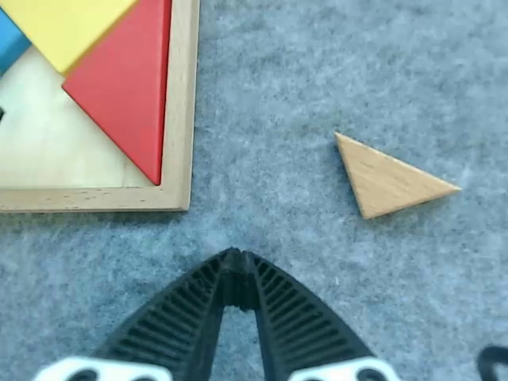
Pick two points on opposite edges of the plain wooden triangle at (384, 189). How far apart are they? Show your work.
Actual span ≈ 2.2 cm
Edges: (372, 217), (398, 159)
Apparent span = √((398 - 372)² + (217 - 159)²) = 64 px
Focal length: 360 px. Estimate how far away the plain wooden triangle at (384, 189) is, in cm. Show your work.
Distance from the camera = focal length · actual span / apparent span = 360 · 2.2 / 64 = 12.4 cm
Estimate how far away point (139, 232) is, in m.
0.148
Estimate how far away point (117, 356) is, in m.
0.080
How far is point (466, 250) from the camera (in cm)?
12.7
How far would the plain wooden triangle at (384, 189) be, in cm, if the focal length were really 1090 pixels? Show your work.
Distance from the camera = focal length · actual span / apparent span = 1090 · 2.2 / 64 = 37.5 cm
